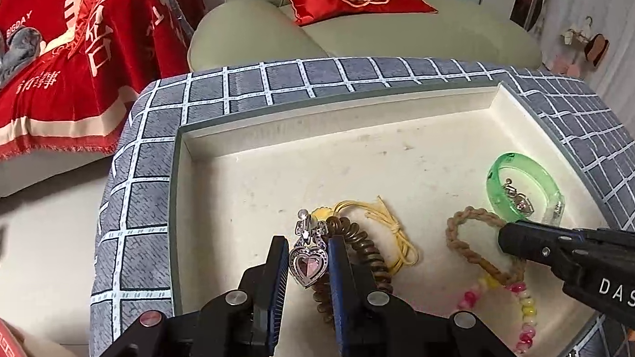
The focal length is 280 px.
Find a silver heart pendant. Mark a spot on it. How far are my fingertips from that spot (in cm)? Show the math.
Where the fingertips would meet: pixel (308, 245), depth ≈ 13.1 cm
Silver heart pendant: pixel (307, 262), depth ≈ 12.9 cm
Forward = object depth − fingertip depth = 12.9 − 13.1 = -0.2 cm
Right of the fingertips ≈ -0.1 cm
Down from the fingertips ≈ 0.8 cm
Distance = √(forward² + right² + down²) = √((-0.2)² + (-0.1)² + 0.8²) = 0.8 cm
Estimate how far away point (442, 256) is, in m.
0.149
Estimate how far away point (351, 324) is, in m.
0.068
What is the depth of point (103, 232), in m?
0.156
